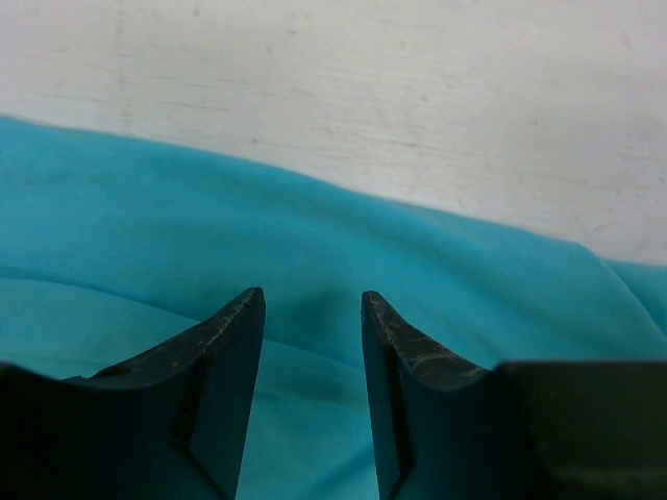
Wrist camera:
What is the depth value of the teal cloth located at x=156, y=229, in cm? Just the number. 17.6
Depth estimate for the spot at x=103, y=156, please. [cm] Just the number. 17.4
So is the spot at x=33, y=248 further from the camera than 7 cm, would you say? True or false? True.
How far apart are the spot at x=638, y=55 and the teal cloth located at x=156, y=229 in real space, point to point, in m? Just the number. 0.247
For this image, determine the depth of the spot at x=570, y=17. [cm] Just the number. 19.9
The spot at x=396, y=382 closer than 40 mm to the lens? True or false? False.
